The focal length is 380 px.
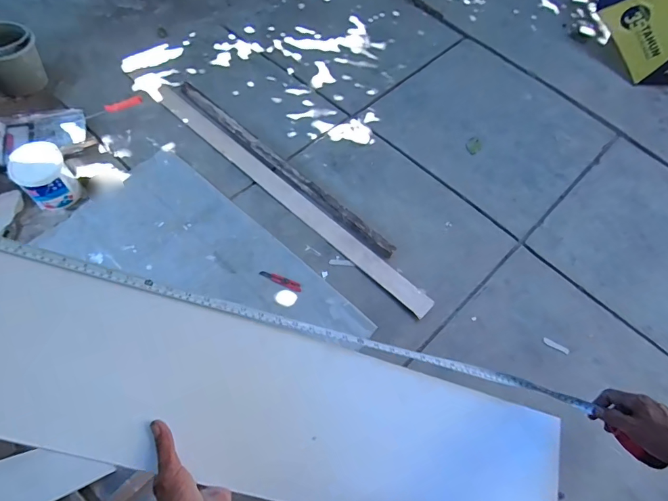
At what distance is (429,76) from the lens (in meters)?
2.037

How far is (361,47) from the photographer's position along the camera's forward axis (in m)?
2.085

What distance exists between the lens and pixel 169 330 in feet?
1.655

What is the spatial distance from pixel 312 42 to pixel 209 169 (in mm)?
980

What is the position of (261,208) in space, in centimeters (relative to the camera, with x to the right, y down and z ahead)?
(-30.9, -17.8, 164.0)

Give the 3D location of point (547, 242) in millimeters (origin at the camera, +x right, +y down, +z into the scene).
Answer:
(953, -35, 1715)

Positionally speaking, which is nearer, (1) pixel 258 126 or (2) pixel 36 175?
(2) pixel 36 175

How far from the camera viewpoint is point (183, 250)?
4.986 feet

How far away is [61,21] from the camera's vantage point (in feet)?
6.681

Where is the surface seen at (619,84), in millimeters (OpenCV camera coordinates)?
(1490, -863, 2001)

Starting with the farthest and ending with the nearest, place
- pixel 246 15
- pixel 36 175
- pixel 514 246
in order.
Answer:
1. pixel 246 15
2. pixel 514 246
3. pixel 36 175

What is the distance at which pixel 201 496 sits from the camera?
0.429m

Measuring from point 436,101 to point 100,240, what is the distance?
1664 millimetres

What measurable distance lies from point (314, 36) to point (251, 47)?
1.157 feet

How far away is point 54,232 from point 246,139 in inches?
33.94

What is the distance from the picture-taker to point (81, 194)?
159.9 centimetres

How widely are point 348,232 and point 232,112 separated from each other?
82.8cm

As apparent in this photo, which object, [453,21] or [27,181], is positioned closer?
[27,181]

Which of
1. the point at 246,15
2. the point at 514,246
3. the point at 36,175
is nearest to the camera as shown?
the point at 36,175

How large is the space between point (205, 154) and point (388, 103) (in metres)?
0.939

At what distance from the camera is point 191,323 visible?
51.3 cm

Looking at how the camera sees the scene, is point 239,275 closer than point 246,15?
Yes

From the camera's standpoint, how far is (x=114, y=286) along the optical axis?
1.616 ft
